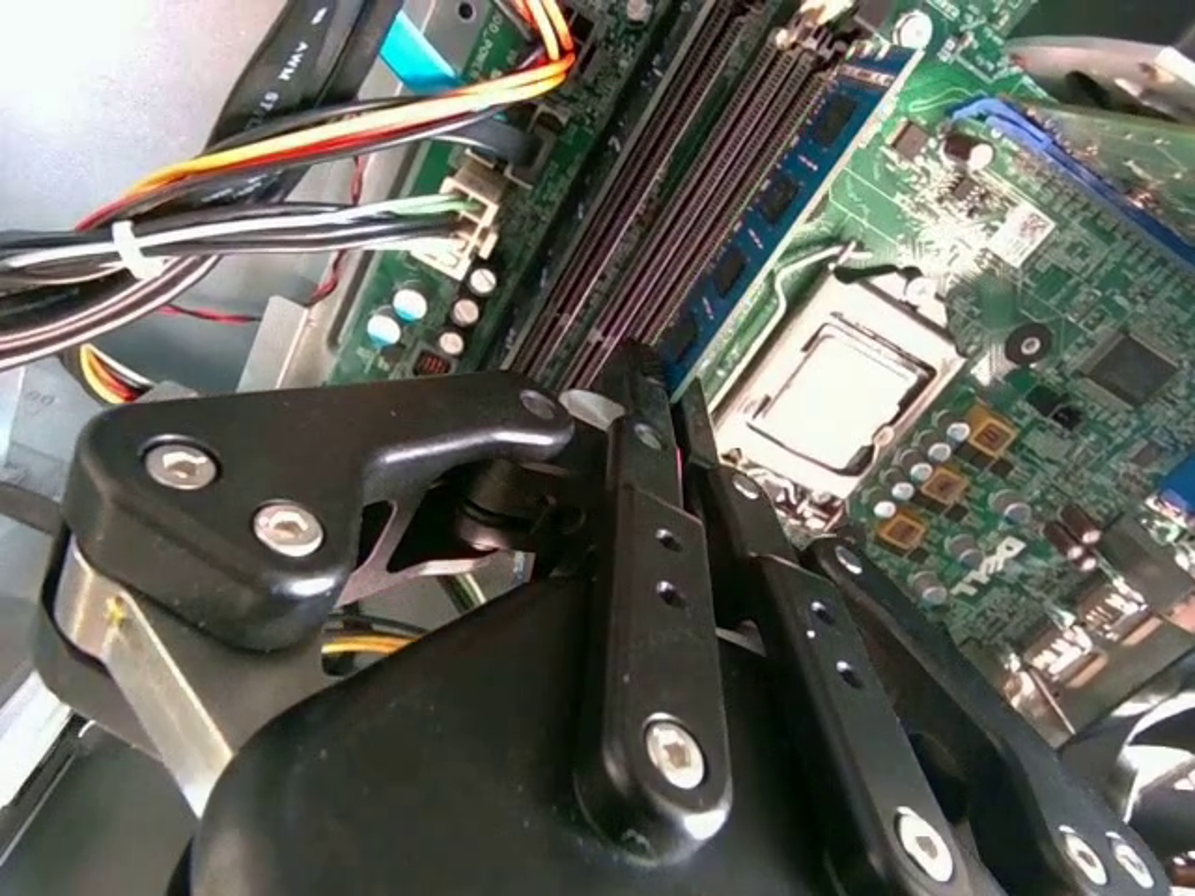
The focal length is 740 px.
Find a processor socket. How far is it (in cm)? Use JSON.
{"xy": [861, 364], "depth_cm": 18.8}
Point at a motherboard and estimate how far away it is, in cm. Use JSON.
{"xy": [915, 266], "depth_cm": 17.9}
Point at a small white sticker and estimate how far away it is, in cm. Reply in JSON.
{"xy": [1027, 228], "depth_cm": 17.5}
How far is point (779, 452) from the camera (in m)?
0.201
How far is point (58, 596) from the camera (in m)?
0.077
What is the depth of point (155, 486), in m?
0.070
